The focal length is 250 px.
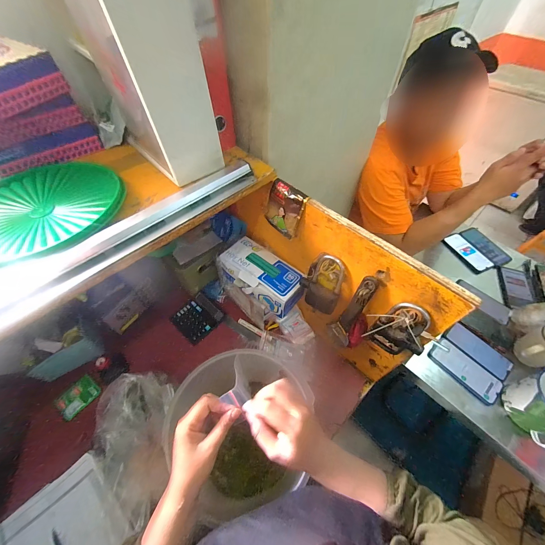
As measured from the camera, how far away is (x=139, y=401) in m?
0.580

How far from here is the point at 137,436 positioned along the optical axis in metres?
0.511

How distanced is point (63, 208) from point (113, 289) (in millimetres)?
257

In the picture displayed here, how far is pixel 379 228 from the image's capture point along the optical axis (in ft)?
2.829

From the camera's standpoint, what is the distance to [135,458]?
1.636 ft

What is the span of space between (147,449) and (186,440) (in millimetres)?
255

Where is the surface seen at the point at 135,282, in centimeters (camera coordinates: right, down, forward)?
(-36.4, 2.9, 68.9)

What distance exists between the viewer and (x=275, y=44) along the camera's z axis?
0.386 m

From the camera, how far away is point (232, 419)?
14.65 inches

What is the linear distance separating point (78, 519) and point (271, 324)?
56.7cm

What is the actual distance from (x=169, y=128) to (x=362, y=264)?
385 millimetres

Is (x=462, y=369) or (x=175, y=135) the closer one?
(x=175, y=135)

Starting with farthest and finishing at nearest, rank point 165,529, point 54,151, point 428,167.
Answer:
point 428,167 > point 54,151 > point 165,529

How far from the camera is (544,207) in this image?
190.0cm

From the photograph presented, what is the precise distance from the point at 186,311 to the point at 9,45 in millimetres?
627

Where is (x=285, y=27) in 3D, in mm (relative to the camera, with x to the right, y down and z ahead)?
(20, -362, 384)

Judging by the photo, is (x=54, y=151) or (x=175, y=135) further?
(x=54, y=151)

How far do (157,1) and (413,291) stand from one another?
20.24 inches

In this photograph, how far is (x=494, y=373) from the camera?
648 mm

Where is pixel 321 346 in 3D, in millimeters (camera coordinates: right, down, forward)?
(141, 212, 719)

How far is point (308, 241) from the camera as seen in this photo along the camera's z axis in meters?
0.546

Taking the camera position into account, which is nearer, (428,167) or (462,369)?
(462,369)

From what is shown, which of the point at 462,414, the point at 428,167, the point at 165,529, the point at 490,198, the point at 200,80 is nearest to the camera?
the point at 165,529
